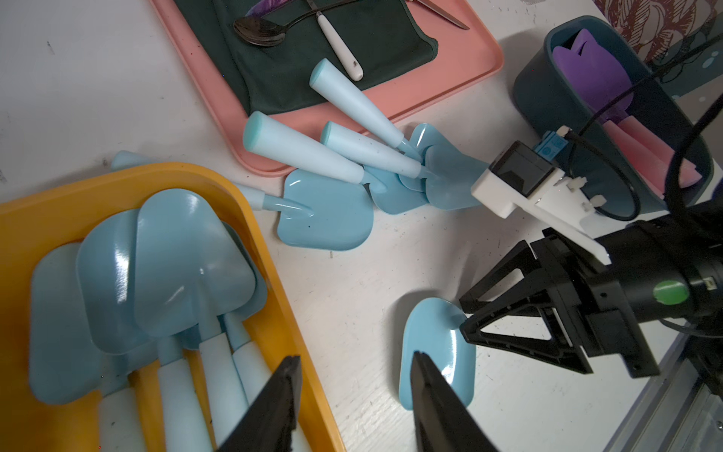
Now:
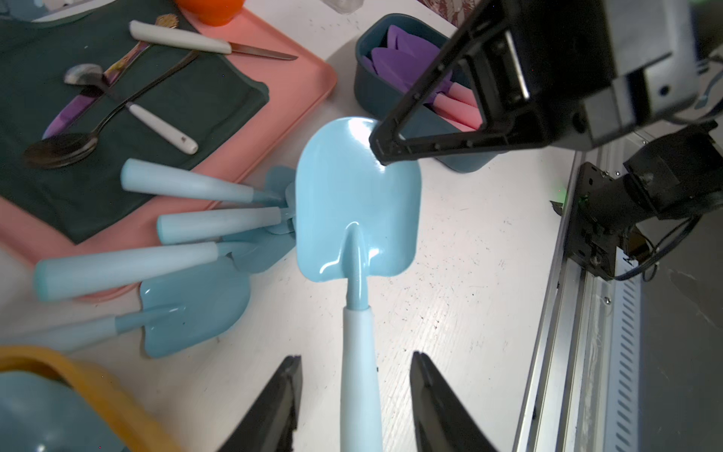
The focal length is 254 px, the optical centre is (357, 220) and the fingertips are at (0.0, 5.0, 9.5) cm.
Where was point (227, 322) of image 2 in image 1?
[347, 243]
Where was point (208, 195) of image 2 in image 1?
[368, 122]
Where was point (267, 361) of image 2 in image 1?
[366, 296]
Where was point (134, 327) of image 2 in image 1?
[273, 209]
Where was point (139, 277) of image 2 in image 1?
[305, 165]
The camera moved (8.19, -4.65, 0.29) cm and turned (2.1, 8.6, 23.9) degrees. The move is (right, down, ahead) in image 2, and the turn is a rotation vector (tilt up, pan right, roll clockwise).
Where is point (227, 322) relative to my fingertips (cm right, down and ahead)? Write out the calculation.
Same point in image 1: (347, 243)
Lens distortion: small
Without the rotation = (347, 243) rotated by (-2.1, -8.6, -23.9) degrees = (322, 263)
Disparity in x = 322 - 227 = 95 px
Pixels from centre = 322 - 357 = -35 px
Depth = (focal length × move right - pixels from centre × move ahead) / disparity = (254 × 8.19 - (-35) × 0.29) / 95 = (2080.26 - (-10.15)) / 95 = 2090.41 / 95 = 22.0 cm
Right of the camera ≈ -11.2 cm
Down from the camera ≈ 8.3 cm
Offset = (right, down, depth) - fingertips = (-11.2, 8.3, 22.0) - (0.0, 5.0, 9.5) = (-11.2, 3.3, 12.5) cm
Would closing now pinch that exact spot? no
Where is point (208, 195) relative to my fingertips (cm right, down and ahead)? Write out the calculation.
Same point in image 1: (368, 122)
Lens distortion: small
Without the rotation = (368, 122) rotated by (-2.1, -8.6, -23.9) degrees = (292, 143)
Disparity in x = 292 - 208 = 84 px
Pixels from centre = 292 - 357 = -65 px
Depth = (focal length × move right - pixels from centre × move ahead) / disparity = (254 × 8.19 - (-65) × 0.29) / 84 = (2080.26 - (-18.85)) / 84 = 2099.11 / 84 = 25.0 cm
Right of the camera ≈ -14.6 cm
Down from the camera ≈ -2.3 cm
Offset = (right, down, depth) - fingertips = (-14.6, -2.3, 25.0) - (0.0, 5.0, 9.5) = (-14.6, -7.3, 15.5) cm
Would closing now pinch that exact spot? no
